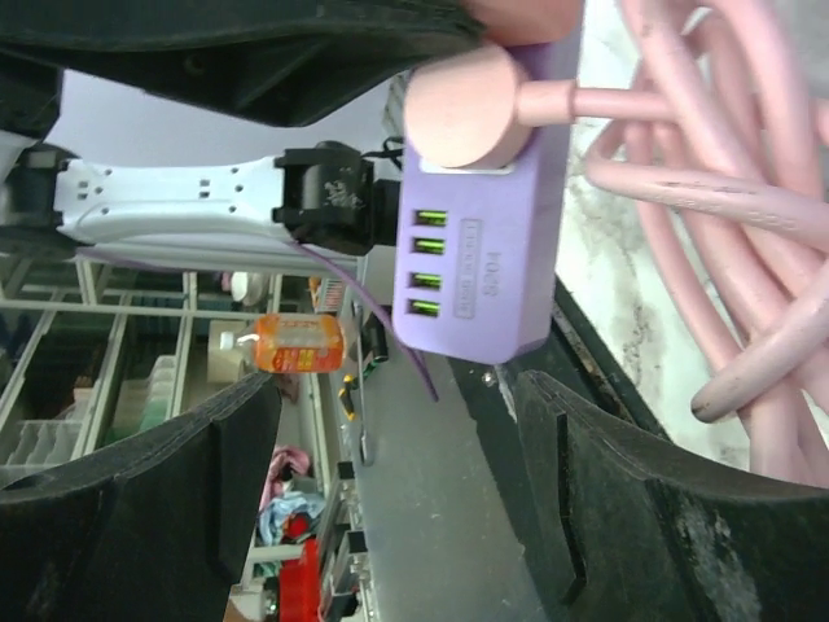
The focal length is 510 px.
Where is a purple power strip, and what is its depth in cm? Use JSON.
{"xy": [476, 301], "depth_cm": 16.2}
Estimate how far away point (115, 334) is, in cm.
259.4
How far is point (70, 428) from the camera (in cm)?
238.7
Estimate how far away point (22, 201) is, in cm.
41.3
